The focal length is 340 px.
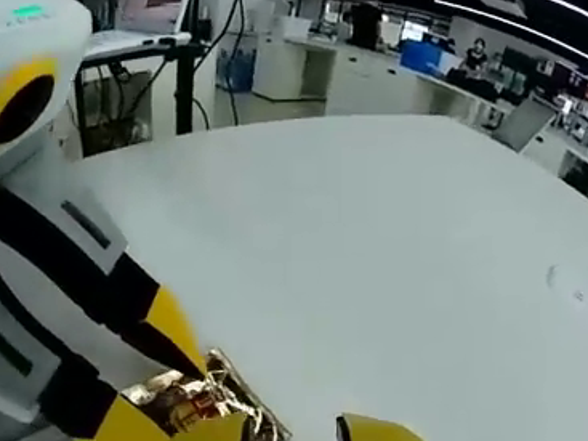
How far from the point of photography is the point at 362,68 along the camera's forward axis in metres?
2.482

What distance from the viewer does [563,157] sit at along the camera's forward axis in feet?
5.254

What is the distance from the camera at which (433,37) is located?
4.538m

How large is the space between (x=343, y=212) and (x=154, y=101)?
1.731 m

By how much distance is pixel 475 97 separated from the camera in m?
2.023

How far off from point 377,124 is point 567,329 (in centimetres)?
50.6

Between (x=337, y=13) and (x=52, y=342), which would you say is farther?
(x=337, y=13)

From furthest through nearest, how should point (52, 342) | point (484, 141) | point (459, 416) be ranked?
point (484, 141), point (459, 416), point (52, 342)

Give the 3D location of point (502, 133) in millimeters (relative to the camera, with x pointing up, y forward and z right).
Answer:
(545, 1667, 1196)

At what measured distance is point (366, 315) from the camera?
0.214m

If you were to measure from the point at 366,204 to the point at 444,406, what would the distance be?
220 millimetres

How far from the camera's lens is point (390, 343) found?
195mm

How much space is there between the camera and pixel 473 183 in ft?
1.531

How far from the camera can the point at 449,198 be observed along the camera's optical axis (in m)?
0.398

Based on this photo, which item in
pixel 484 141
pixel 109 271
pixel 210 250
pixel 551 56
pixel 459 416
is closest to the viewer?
pixel 109 271

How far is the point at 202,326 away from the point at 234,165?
0.741 ft

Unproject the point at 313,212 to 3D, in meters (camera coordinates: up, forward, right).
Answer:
(0.008, 0.314, 0.018)

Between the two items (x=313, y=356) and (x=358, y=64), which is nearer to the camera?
(x=313, y=356)

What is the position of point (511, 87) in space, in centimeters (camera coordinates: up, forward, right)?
(223.5, 427.0, 338.0)

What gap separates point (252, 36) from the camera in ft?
11.615

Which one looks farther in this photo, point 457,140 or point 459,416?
point 457,140

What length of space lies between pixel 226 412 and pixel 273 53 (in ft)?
11.777

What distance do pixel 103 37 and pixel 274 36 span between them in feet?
10.276
